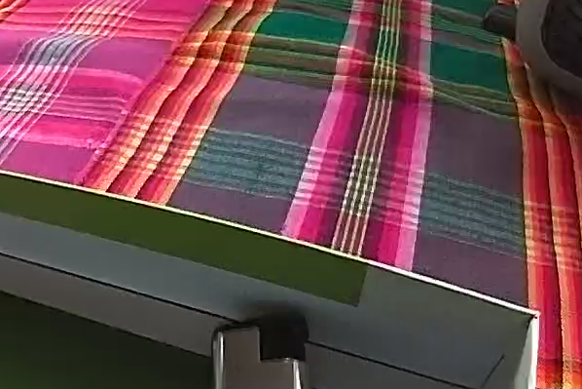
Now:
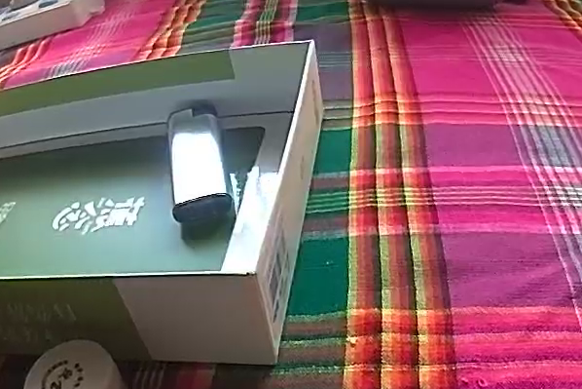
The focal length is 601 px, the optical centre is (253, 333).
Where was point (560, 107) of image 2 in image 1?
out of view
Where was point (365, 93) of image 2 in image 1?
[547, 344]
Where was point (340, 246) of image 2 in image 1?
out of view
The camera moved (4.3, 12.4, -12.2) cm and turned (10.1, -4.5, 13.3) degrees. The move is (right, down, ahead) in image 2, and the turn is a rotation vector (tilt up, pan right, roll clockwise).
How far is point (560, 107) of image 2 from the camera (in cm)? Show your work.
Match in image 1: out of view, so can't triangulate
Depth ≈ 23.9 cm
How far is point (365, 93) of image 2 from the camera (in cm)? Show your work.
Match in image 1: (547, 344)
Lens distortion: too large to triangulate
Depth ≈ 27.0 cm
